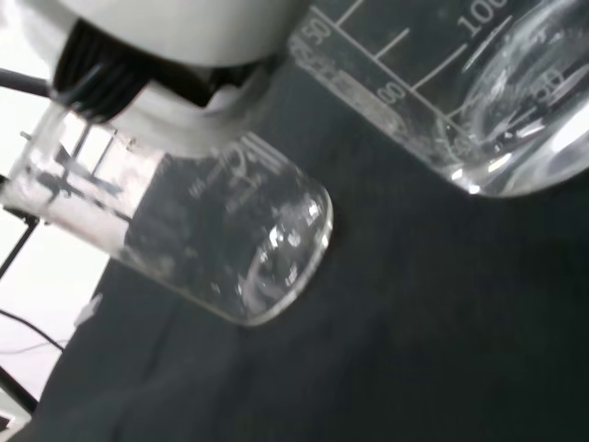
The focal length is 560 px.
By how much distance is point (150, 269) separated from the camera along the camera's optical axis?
18.8cm

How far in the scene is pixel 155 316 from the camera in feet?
1.043

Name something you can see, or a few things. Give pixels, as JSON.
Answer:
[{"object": "held beaker", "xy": [479, 92]}, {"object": "free beaker", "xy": [213, 250]}]

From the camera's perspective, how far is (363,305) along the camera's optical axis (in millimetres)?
162

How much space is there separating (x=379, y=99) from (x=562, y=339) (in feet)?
0.194

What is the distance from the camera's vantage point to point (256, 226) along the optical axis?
0.194 m

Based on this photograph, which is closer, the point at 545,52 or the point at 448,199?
the point at 545,52

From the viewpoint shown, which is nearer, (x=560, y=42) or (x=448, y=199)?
(x=560, y=42)

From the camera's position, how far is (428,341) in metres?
0.134

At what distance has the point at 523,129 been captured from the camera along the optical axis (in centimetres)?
11.5

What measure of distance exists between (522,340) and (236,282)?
0.348ft

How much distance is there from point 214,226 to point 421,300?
0.076m

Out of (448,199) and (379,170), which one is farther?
(379,170)

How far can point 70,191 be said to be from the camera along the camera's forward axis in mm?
171

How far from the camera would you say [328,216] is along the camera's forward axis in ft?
0.671

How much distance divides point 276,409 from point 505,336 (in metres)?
0.079

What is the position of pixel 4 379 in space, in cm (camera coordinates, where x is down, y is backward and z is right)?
(16.9, -60.5, -31.2)

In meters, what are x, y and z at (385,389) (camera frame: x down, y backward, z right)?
(0.041, -0.137, 0.021)
